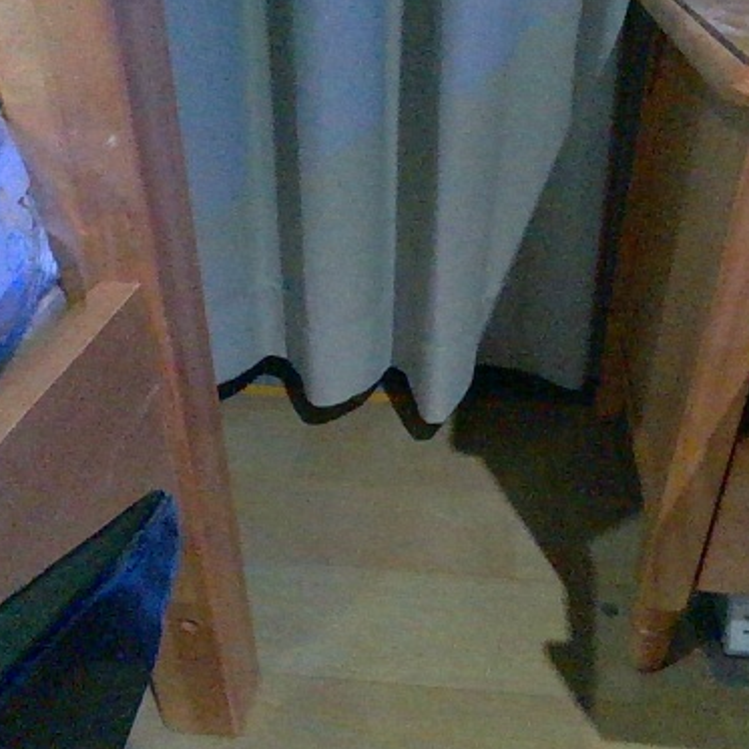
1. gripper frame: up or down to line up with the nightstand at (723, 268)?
down
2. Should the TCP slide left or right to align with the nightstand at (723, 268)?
right
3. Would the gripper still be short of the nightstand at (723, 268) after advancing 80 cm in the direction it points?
no
